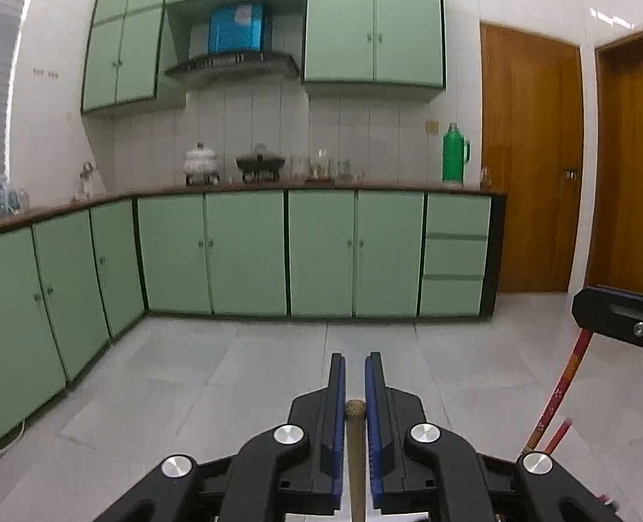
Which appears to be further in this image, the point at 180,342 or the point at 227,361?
the point at 180,342

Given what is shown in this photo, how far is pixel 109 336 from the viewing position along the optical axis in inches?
65.95

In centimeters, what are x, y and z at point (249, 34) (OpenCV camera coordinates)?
(-47.0, -138.7, 188.9)

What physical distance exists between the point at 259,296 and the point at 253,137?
108.7cm

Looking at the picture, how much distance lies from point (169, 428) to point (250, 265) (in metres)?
1.044

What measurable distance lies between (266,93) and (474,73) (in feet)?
4.717

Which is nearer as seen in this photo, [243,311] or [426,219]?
[426,219]

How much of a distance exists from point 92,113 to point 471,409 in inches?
110.00

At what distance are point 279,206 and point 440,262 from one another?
3.035ft

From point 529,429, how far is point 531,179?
187.7 cm

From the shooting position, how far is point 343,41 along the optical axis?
173.4cm

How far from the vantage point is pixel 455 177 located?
1.858 meters

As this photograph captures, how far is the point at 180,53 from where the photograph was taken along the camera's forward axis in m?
2.074

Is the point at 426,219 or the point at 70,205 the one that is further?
the point at 426,219

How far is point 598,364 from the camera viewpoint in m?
1.399

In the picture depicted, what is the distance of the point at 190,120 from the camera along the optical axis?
2.336 m

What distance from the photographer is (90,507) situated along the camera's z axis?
2.402 feet

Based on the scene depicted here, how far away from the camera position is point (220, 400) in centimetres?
134.7

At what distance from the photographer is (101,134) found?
87.41 inches

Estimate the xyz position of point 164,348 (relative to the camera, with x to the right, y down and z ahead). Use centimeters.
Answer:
(-83.1, 45.4, 174.6)

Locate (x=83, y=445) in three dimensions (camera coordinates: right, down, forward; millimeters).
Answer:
(-886, 656, 986)
